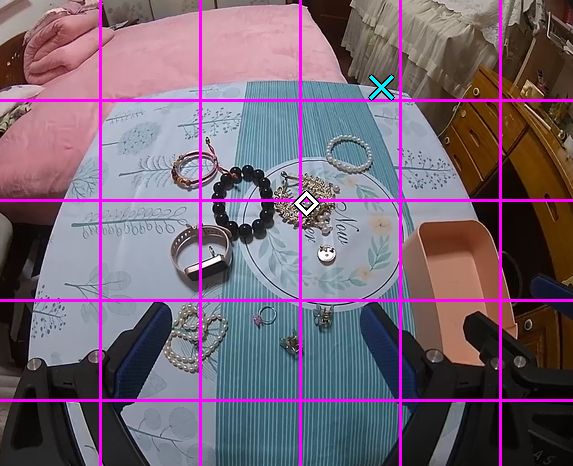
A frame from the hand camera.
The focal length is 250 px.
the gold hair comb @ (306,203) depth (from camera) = 11.8 inches
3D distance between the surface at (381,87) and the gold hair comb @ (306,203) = 56.5 inches
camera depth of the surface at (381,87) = 50.8 inches
